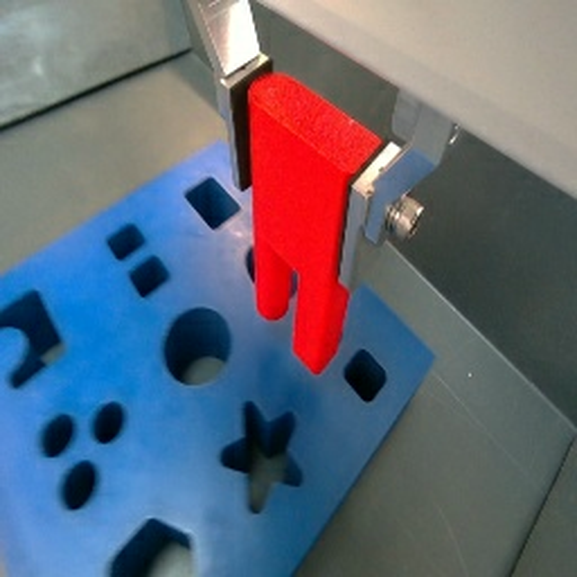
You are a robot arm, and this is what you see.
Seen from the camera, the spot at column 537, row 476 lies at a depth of 24.2cm.
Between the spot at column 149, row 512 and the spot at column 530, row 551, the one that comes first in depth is the spot at column 149, row 512.
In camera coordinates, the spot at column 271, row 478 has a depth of 23.0cm.
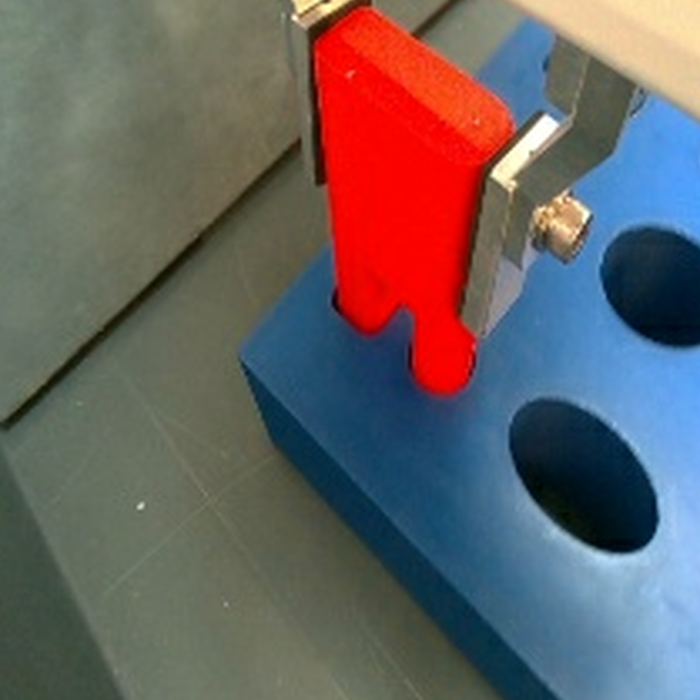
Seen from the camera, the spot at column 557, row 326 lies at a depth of 17.5cm.
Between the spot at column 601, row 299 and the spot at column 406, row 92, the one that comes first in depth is the spot at column 406, row 92.
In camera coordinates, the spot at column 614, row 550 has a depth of 18.1cm.
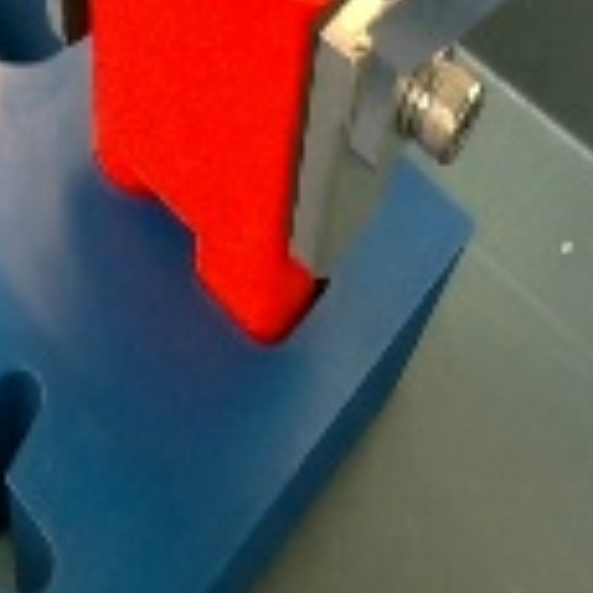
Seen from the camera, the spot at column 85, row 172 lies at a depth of 16.0cm.
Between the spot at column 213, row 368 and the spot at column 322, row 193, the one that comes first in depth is the spot at column 322, row 193.
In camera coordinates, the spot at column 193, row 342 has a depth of 14.8cm.
